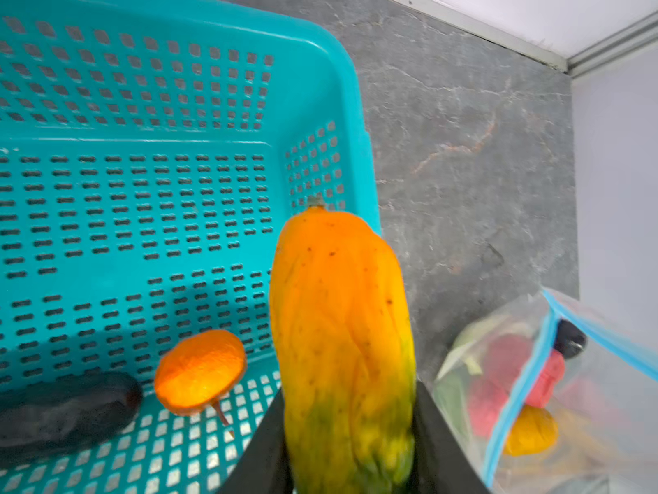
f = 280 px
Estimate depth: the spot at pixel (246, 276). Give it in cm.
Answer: 25.5 centimeters
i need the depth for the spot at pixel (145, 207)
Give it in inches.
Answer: 9.1 inches
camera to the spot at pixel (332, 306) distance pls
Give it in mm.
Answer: 67 millimeters
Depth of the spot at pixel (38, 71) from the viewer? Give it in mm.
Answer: 163 millimeters
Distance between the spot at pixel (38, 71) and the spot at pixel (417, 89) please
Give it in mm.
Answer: 334 millimeters
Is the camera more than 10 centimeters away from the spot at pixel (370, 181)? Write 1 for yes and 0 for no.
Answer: 1
